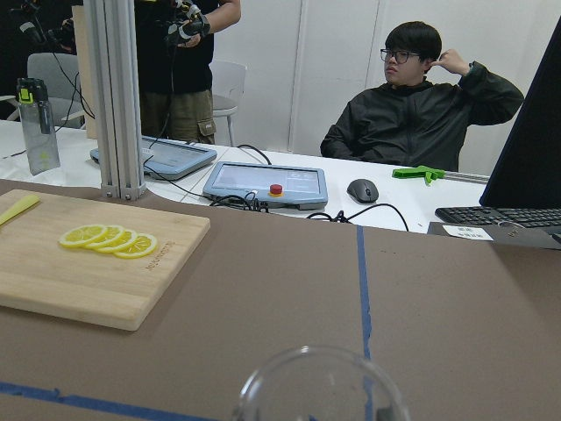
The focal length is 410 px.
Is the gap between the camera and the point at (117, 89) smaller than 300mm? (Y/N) N
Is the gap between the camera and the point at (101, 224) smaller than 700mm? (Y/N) Y
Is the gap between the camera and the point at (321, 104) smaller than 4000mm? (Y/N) Y
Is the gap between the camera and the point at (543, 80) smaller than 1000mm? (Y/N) Y
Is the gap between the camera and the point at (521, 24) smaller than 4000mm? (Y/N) Y
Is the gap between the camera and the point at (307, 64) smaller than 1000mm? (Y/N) N
